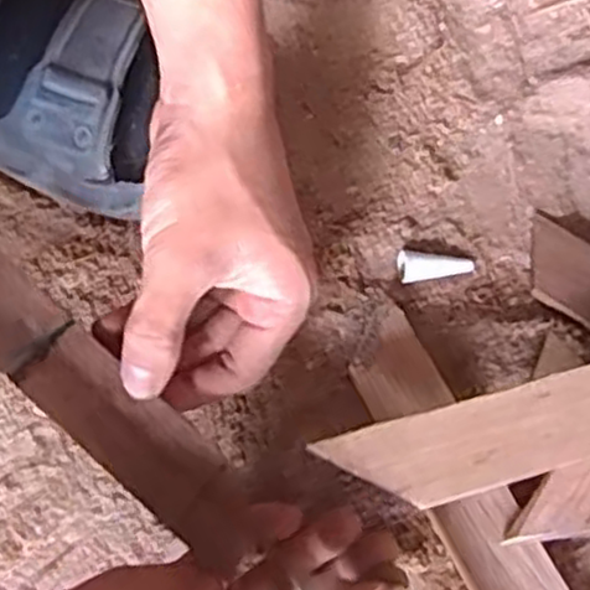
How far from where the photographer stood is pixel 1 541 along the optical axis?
0.388 metres

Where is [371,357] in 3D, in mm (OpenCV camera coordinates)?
(35, 29, 401)

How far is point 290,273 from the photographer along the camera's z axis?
13.89 inches

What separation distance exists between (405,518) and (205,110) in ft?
0.643

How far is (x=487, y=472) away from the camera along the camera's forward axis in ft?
1.134

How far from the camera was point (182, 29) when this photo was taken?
336 mm

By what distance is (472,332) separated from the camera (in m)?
0.422

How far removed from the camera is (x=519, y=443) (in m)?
0.350

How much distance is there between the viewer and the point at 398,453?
0.341m

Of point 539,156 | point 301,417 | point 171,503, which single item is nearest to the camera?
point 171,503

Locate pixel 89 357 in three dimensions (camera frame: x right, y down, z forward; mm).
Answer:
(-85, 26, 358)

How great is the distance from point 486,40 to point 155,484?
30.5cm

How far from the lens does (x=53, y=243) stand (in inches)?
17.15

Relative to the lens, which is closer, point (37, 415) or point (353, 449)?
point (353, 449)

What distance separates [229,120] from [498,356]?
0.176 m

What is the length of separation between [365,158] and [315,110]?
0.038 metres

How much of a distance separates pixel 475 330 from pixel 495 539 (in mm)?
104

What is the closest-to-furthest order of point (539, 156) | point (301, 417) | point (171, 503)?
1. point (171, 503)
2. point (301, 417)
3. point (539, 156)

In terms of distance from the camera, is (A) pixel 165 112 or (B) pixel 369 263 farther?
(B) pixel 369 263

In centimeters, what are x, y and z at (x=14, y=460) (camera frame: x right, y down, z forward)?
(-13.0, 7.6, 39.9)

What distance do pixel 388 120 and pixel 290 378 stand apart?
0.149 m

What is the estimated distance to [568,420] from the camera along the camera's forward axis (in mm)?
357

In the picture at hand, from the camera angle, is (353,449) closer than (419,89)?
Yes
